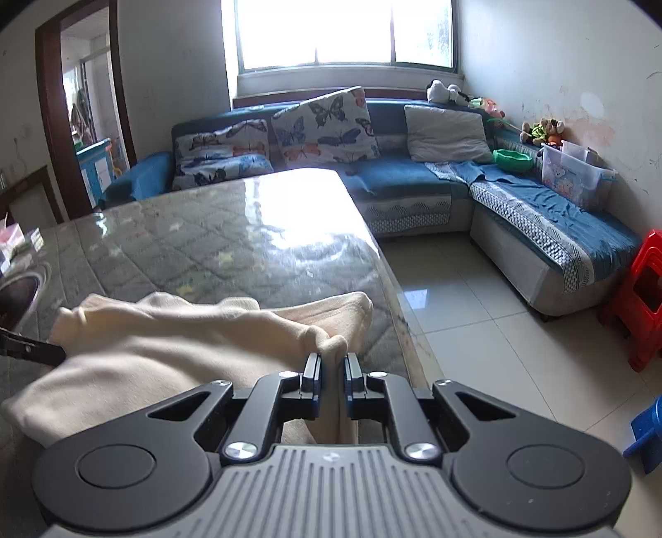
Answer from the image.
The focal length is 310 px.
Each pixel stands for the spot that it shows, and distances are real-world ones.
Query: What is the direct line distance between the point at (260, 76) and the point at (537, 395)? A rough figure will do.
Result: 279 cm
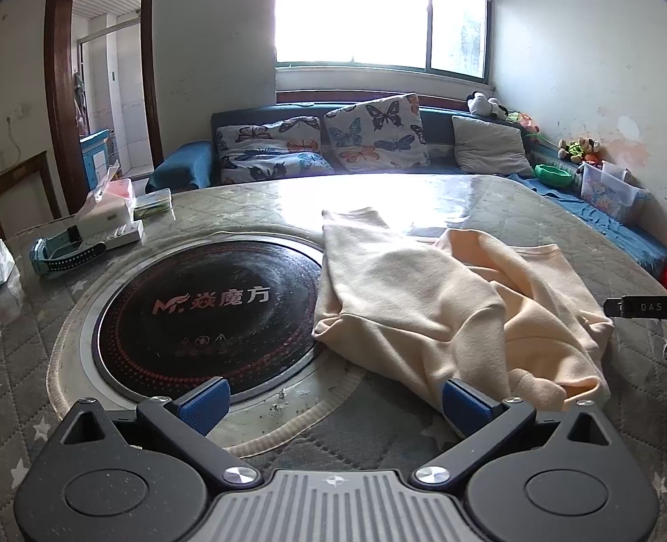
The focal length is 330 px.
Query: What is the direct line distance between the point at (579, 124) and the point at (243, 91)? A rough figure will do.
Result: 232 cm
